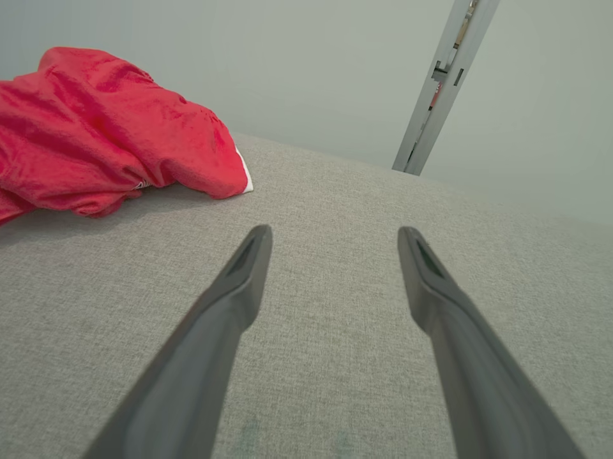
hey which is further back, the point at (384, 324) or the point at (151, 85)
=> the point at (151, 85)
hey which is further back, the point at (238, 96) or the point at (389, 408)
=> the point at (238, 96)
hey which is further back, the point at (520, 148) or the point at (142, 286)
=> the point at (520, 148)
Looking at this photo, what's the depth of the point at (517, 153)?
=> 699 mm
Estimate, in the real 3D scene, the distance from the point at (389, 408) to the point at (142, 286).
=> 173 mm
Distance from the point at (151, 85) to the point at (517, 153)?
=> 768 mm
